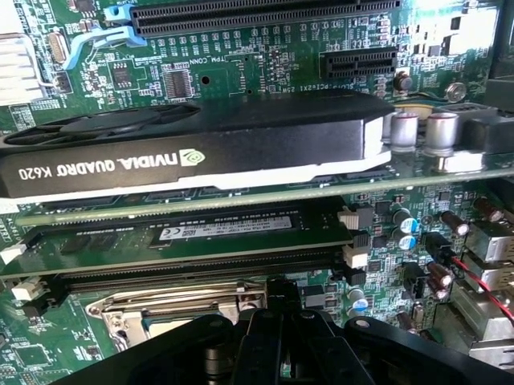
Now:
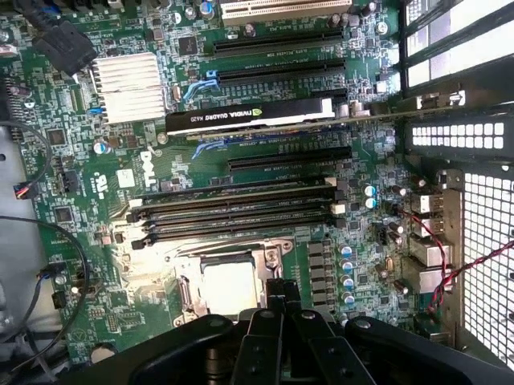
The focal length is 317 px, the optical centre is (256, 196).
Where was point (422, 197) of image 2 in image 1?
[492, 239]
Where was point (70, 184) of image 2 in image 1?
out of view
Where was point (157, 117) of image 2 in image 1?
[27, 101]
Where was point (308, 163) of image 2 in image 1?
hidden
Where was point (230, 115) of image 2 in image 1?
[121, 164]
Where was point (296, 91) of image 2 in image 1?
[296, 49]
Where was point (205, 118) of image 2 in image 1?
[56, 172]
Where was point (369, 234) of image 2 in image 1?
[394, 277]
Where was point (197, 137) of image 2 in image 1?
[45, 220]
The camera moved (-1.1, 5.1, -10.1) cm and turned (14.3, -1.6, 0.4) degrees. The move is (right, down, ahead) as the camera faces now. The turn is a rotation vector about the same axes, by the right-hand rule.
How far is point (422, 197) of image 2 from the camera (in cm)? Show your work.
In image 1: (492, 239)
Lens distortion: small
Without the rotation = (492, 239) rotated by (-14.3, 1.6, -0.4) degrees = (524, 324)
Shift in y = 324 − 197 = 127 px
Pixels from centre = 324 − 196 = 128 px
Depth = (focal length × move down − pixels from centre × move ahead) / shift = (317 × 5.1 − 128 × (-10.1)) / 127 = (1616.7 − (-1292.8)) / 127 = 2909.5 / 127 = 22.9 cm
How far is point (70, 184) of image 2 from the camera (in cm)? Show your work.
In image 1: out of view, so can't triangulate
Estimated depth ≈ 22.9 cm
